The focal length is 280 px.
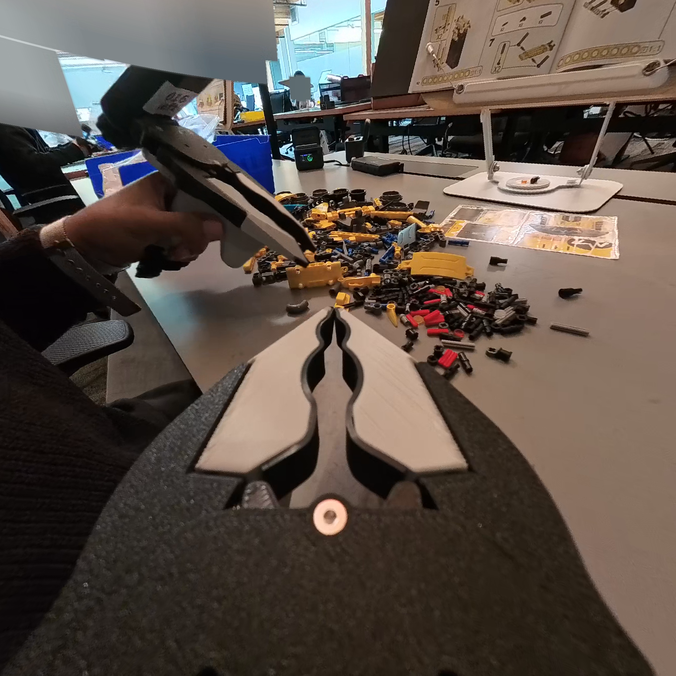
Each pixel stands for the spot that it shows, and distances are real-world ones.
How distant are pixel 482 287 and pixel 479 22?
0.371 metres

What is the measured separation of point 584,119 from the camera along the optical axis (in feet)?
4.380

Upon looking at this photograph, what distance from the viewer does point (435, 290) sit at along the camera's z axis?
26.5 cm

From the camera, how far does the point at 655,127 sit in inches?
47.05

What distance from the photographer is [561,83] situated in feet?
1.043

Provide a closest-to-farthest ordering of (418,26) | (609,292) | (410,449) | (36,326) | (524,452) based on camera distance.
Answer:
(410,449), (524,452), (609,292), (36,326), (418,26)

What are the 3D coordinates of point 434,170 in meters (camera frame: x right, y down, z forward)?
(0.215, -0.373, 0.632)

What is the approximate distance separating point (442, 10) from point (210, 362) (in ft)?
1.810

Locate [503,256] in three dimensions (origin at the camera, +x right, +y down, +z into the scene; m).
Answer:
(0.182, -0.089, 0.312)

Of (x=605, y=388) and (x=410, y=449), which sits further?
(x=605, y=388)

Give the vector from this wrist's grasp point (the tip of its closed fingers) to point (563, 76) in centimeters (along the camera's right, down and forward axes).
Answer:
(25.0, -27.5, 16.1)

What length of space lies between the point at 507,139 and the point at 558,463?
7.352 ft

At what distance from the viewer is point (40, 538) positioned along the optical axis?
5.57 inches

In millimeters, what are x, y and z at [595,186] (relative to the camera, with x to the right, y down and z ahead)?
(399, -234, 439)

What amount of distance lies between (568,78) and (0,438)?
1.900 feet

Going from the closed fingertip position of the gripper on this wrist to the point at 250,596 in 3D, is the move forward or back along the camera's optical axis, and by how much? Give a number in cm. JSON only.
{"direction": "back", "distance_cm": 11.0}

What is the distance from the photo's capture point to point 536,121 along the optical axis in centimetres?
145.6

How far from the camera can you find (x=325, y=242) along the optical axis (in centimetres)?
37.1

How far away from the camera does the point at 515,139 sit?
1.923 m

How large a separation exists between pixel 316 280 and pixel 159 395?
0.916ft

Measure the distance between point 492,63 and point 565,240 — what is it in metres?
0.246

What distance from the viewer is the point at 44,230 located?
24.8 cm

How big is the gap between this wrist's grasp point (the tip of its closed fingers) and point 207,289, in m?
0.227

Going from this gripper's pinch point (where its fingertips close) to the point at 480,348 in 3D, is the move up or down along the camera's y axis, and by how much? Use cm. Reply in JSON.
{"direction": "down", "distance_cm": 2.2}

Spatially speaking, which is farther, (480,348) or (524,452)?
(480,348)

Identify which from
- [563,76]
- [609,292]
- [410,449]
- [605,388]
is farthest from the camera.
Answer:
[563,76]

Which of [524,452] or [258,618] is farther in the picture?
[524,452]
